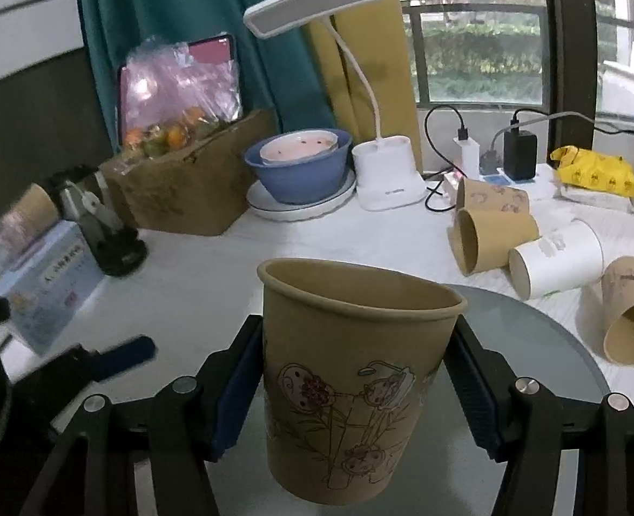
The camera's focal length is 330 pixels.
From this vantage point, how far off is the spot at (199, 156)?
42.0 cm.
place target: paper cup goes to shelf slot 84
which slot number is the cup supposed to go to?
shelf slot 84
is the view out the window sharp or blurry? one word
blurry
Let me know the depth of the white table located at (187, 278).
41.7 cm.
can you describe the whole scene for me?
a black gripper is around a brown paper cup with flower drawings, over a white tabletop. behind it there's a blue bowl on a plate, a white lamp, a cardboard box with a bag of fruit on top, and more paper cups lying on their sides at the right. teal and yellow curtains hang next to a window at the back.
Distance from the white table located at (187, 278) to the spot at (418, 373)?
38.6 cm.
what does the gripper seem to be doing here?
it looks like it's picking up or holding a paper cup.
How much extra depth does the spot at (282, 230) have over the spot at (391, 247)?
7.6 cm.
